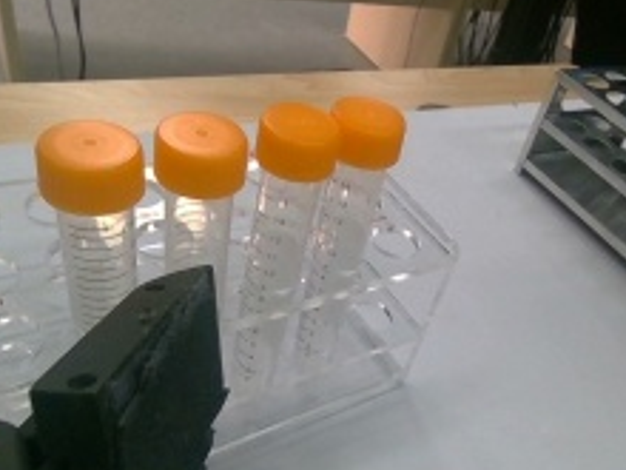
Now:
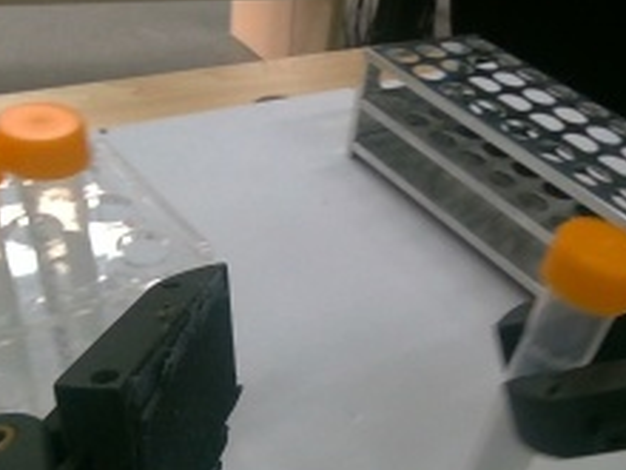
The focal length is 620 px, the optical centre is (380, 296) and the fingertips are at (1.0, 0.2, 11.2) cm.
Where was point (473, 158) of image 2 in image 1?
out of view
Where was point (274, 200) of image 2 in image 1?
[450, 207]
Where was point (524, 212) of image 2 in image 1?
out of view
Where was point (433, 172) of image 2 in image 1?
[607, 197]
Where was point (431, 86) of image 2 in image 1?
[625, 115]
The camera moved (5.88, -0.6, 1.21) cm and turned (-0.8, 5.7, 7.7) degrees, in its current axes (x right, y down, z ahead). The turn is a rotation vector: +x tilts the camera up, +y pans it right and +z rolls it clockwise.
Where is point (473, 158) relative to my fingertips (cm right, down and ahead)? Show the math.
Same point in image 1: out of view, so can't triangulate
Estimated depth ≈ 35.7 cm
Right of the camera = (x − centre x) × depth ÷ focal length = (473 − 380) × 35.7 ÷ 620 = 5.4 cm
Down from the camera = (y − centre y) × depth ÷ focal length = (158 − 296) × 35.7 ÷ 620 = -7.9 cm
Offset = (right, down, depth) − fingertips = (5.4, -7.9, 35.7) − (1.0, 0.2, 11.2) = (4.4, -8.1, 24.5) cm
Would the fingertips close on that exact spot? no
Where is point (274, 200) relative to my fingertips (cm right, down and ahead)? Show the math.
Same point in image 1: (450, 207)
Lens distortion: small
Corrected for the turn = (450, 207) rotated by (0.8, -5.7, -7.7) degrees = (375, 194)
Parallax in x = 375 − 274 = 101 px
Pixels from centre = 375 − 380 = -5 px
Depth = (focal length × move right − pixels from centre × move ahead) ÷ parallax = (620 × 5.88 − (-5) × 1.21) ÷ 101 = (3645.6 − (-6.05)) ÷ 101 = 3651.65 ÷ 101 = 36.2 cm
Right of the camera = (x − centre x) × depth ÷ focal length = (274 − 380) × 36.2 ÷ 620 = -6.2 cm
Down from the camera = (y − centre y) × depth ÷ focal length = (200 − 296) × 36.2 ÷ 620 = -5.6 cm
Offset = (right, down, depth) − fingertips = (-6.2, -5.6, 36.2) − (1.0, 0.2, 11.2) = (-7.2, -5.8, 25.0) cm
Would the fingertips close on that exact spot? no
